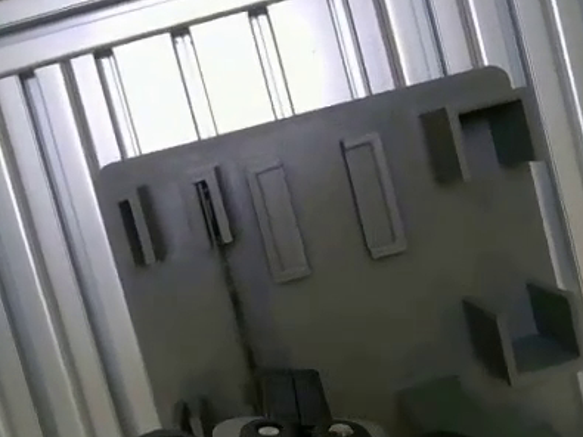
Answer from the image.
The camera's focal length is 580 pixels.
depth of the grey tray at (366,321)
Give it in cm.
29.0 centimeters
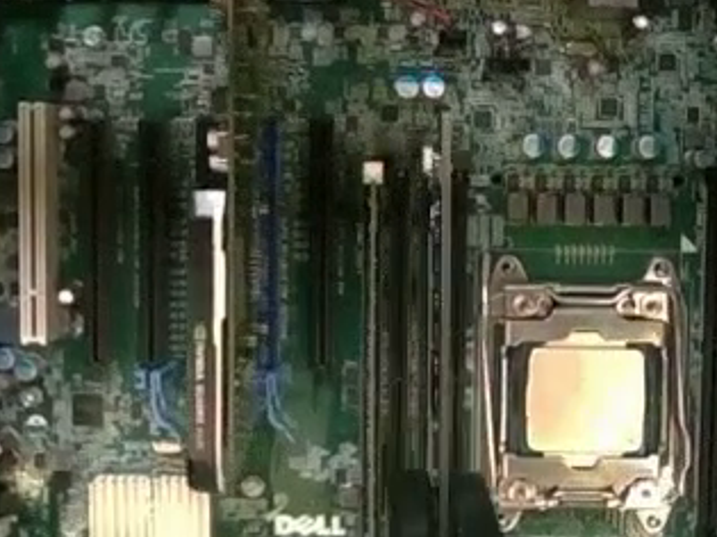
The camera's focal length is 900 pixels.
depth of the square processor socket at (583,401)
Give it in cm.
32.5 centimeters
